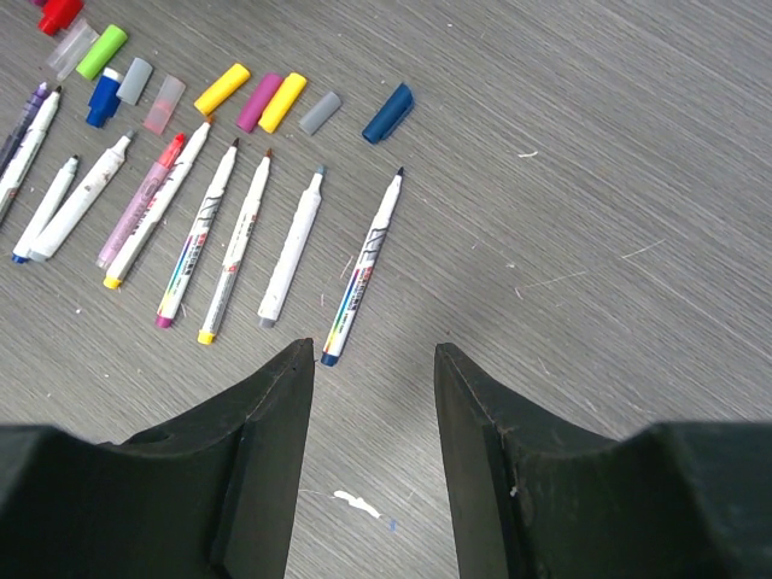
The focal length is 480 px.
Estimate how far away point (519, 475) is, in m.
0.06
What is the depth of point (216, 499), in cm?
6.1
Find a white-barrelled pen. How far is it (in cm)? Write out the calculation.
Location: (272, 304)
Edges: (263, 327), (323, 167)
Apparent size = √((323 − 263)² + (327 − 167)²) = 171 px
Physical size ≈ 11.1 cm
Distance from the camera = focal length × physical size / apparent size = 480 × 11.1 / 171 = 31.2 cm
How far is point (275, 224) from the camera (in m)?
0.32
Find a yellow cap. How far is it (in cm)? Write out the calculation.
Location: (293, 85)
Edges: (264, 128), (299, 75)
Apparent size = √((299 − 264)² + (128 − 75)²) = 64 px
Physical size ≈ 4.2 cm
Distance from the camera = focal length × physical size / apparent size = 480 × 4.2 / 64 = 31.5 cm
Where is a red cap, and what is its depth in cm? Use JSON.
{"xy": [52, 24], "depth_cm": 33.2}
